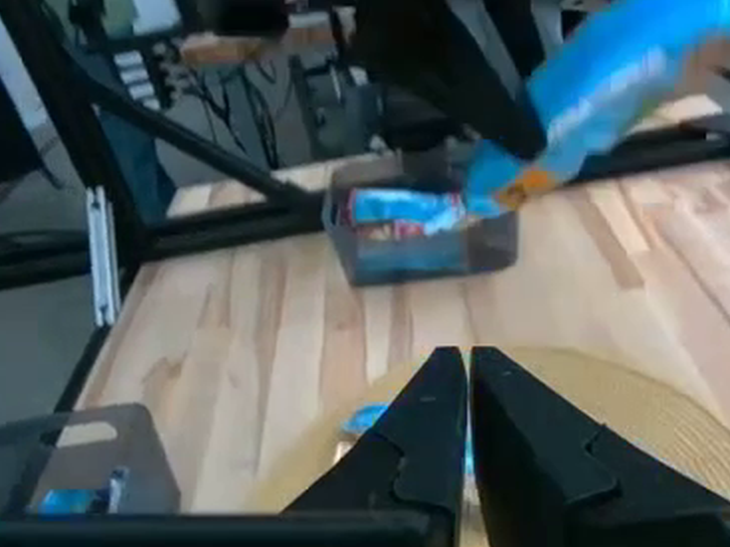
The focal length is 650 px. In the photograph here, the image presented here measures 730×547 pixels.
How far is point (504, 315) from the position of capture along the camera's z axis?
1.928 feet

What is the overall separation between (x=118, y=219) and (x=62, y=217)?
8.174 ft

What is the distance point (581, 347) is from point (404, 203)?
10.01 inches

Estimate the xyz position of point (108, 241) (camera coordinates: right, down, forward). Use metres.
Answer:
(-0.281, -0.035, 0.737)

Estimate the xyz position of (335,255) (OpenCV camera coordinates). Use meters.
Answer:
(-0.031, -0.020, 0.727)

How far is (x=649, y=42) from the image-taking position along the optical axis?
175 millimetres

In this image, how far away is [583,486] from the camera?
60 mm

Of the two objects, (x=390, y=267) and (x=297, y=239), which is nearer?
(x=390, y=267)

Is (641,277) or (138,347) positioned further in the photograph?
(138,347)

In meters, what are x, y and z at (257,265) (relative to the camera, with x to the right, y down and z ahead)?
(-0.119, -0.009, 0.745)

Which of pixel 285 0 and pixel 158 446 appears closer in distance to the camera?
pixel 285 0

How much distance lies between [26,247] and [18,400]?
134.0cm

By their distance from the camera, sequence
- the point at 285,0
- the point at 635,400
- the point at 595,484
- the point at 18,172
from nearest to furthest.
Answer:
the point at 595,484
the point at 285,0
the point at 635,400
the point at 18,172

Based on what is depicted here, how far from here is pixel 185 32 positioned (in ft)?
5.756

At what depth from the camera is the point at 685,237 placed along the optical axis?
620 mm

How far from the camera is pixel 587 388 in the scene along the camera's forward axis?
49.5cm

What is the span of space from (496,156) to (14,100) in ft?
11.652

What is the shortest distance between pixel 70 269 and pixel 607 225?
63.1 cm

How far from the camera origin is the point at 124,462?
1.624 feet

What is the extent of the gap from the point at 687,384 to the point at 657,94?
14.23 inches

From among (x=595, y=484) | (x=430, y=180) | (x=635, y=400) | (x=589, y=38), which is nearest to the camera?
(x=595, y=484)

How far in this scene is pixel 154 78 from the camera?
5.888 ft

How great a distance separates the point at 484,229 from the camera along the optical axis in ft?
2.063
